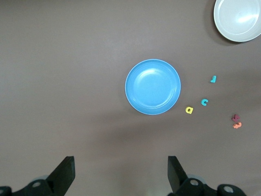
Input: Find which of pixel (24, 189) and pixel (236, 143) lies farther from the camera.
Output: Pixel (236, 143).
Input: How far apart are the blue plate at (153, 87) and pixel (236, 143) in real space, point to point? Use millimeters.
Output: 405 mm.
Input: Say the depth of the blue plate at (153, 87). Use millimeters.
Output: 575 mm.
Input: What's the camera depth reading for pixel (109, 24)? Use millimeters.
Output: 543 mm.
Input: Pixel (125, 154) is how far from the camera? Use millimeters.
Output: 625 mm.
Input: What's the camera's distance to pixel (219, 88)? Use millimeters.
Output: 583 mm.
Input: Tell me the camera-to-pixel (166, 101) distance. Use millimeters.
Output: 584 mm.
